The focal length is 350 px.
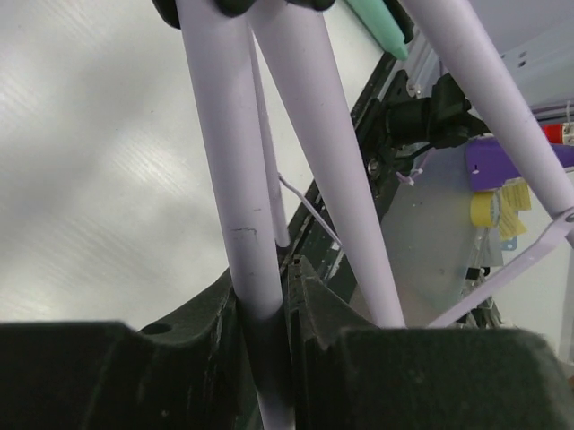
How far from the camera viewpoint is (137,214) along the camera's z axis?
0.894 ft

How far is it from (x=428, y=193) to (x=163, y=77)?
51.8 cm

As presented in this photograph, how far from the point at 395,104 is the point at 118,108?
0.400 metres

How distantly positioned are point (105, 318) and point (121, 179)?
10.4cm

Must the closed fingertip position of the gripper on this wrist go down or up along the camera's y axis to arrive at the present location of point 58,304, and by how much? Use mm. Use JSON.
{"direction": "down", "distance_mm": 39}

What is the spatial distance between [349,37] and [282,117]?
17.9cm

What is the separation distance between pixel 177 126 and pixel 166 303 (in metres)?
0.148

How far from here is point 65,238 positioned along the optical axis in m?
0.237

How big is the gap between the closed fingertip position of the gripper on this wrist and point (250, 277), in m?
0.053

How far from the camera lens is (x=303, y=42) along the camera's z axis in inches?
3.64

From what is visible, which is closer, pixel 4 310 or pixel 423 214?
pixel 4 310

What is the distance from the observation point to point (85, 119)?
0.244 meters

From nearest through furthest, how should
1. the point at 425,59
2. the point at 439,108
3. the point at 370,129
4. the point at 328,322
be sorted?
the point at 328,322, the point at 439,108, the point at 370,129, the point at 425,59

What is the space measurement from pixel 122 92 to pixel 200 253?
14.3 centimetres

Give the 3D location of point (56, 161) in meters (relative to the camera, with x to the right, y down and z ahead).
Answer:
(-0.156, -0.039, 0.233)

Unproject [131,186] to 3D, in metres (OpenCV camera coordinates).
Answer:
(-0.121, -0.025, 0.269)

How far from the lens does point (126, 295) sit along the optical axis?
268mm

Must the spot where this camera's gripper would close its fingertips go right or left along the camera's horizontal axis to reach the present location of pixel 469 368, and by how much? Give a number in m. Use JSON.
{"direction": "right", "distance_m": 0.023}

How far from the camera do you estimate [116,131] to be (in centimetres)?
25.9

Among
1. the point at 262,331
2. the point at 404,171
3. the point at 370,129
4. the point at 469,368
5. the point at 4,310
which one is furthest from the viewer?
the point at 404,171

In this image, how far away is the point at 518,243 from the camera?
5.473 ft

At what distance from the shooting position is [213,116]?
0.257 ft

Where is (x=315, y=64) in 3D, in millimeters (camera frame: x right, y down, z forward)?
(7, -43, 96)

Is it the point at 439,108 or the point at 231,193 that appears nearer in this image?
the point at 231,193

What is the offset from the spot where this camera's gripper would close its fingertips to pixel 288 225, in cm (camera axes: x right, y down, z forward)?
(0.5, -1.2, 24.6)

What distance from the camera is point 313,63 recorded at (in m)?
0.096
